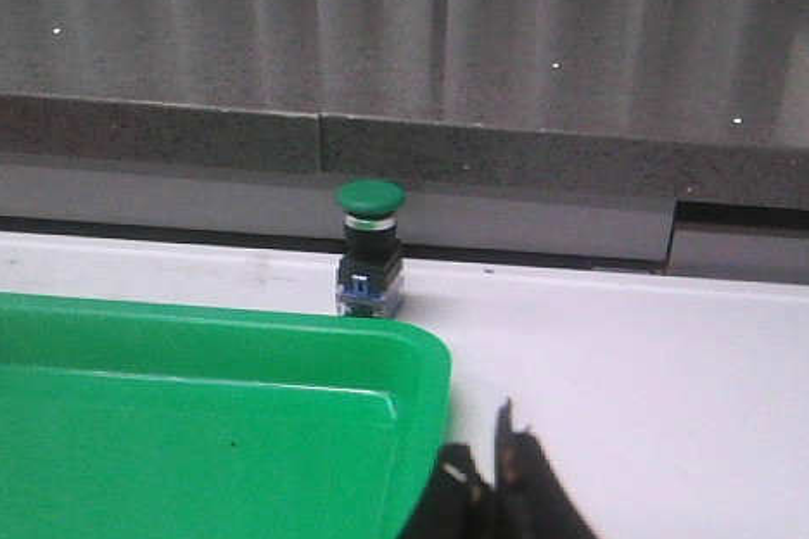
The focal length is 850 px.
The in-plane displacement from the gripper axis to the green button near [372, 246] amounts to 62 millimetres left and 78 millimetres down.
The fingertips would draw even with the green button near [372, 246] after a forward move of 341 millimetres.
